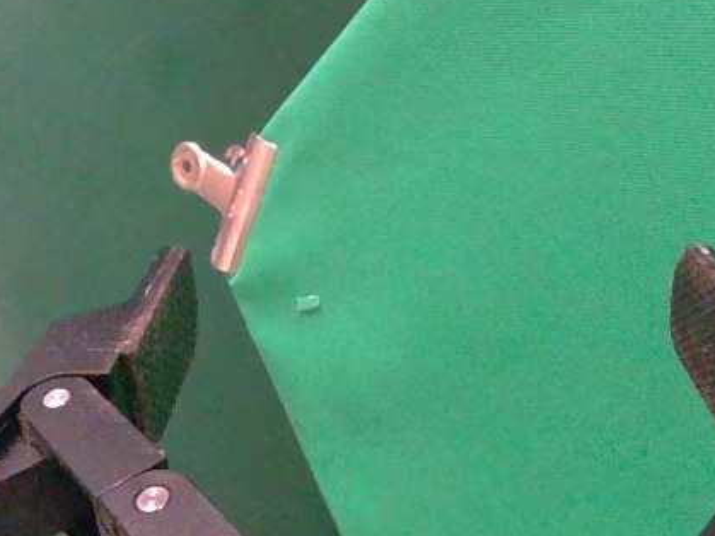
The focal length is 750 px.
Taking depth into account, the surface at (369, 475) and the small silver binder clip @ (229, 193) are 17 centimetres apart.
distance from the surface at (174, 62) to the surface at (656, 427) is roughly 33 centimetres
Measured in 3D, the distance from the surface at (325, 74) to the surface at (591, 470) is 21 centimetres.
A straight line from the surface at (659, 77) to the surface at (398, 33) would be 12 centimetres long.
Seen from the camera, the surface at (591, 470) lies at a depth of 27 centimetres.
